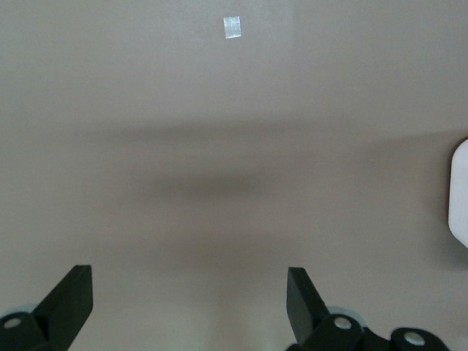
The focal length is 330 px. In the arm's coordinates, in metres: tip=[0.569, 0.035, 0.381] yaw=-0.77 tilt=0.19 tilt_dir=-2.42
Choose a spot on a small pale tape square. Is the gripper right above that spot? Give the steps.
Small pale tape square: at (232, 27)
Spot straight below the gripper: (209, 120)
Gap right in the image: about 0.039 m
Gap up in the image: about 0.145 m
Image right, in the arm's axes = (cos(yaw), sin(yaw)) = (cos(-0.77), sin(-0.77)) = (0.718, -0.696)
Image up, in the arm's axes = (-sin(yaw), cos(yaw)) = (0.696, 0.718)
Move = gap right * image right + gap up * image up = 0.039 * (0.718, -0.696) + 0.145 * (0.696, 0.718) = (0.129, 0.077) m
Goal = tip + move = (0.569, 0.035) + (0.129, 0.077) = (0.698, 0.112) m
Length of the move = sqrt(0.129^2 + 0.077^2) = 0.150 m
Lined up (within 0.02 m)? 0.150 >= 0.02, so no
